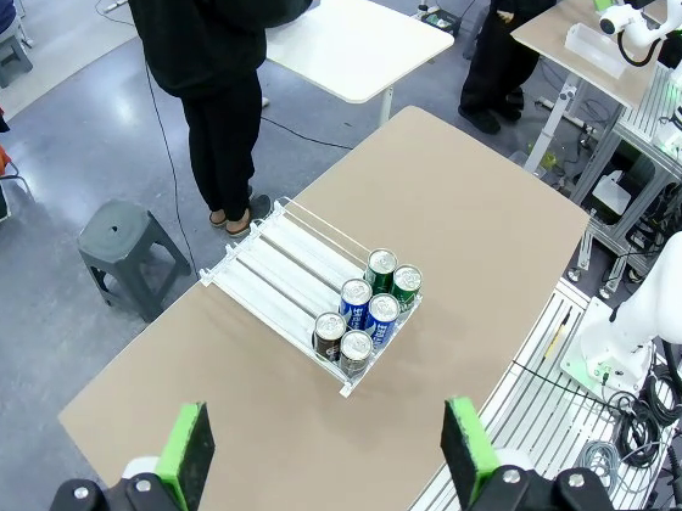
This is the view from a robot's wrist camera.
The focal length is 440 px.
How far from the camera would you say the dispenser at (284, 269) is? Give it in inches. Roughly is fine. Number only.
35
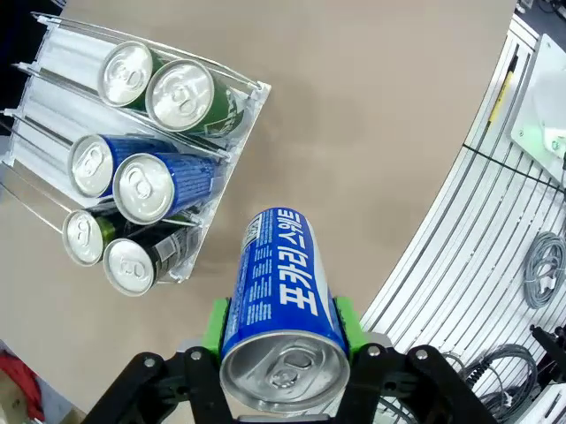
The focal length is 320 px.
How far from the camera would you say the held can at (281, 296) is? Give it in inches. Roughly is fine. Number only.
5
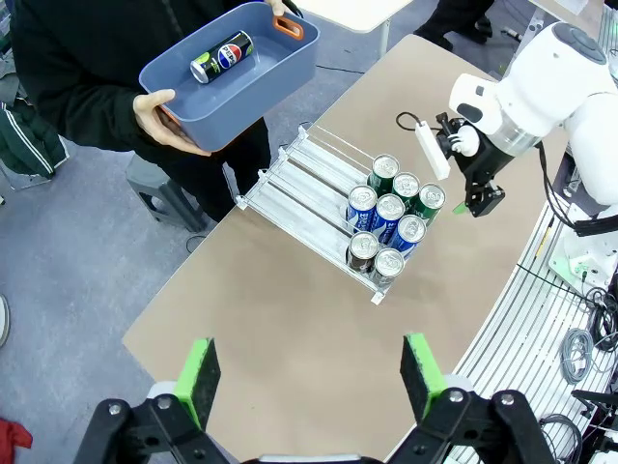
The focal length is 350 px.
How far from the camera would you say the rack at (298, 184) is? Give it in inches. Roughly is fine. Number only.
31
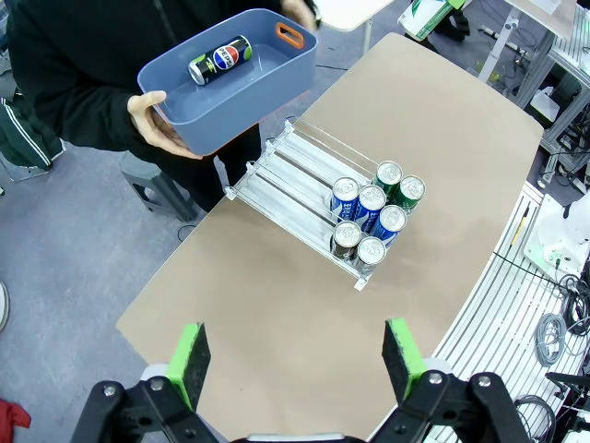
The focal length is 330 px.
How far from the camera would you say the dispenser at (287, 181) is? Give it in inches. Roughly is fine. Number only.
31
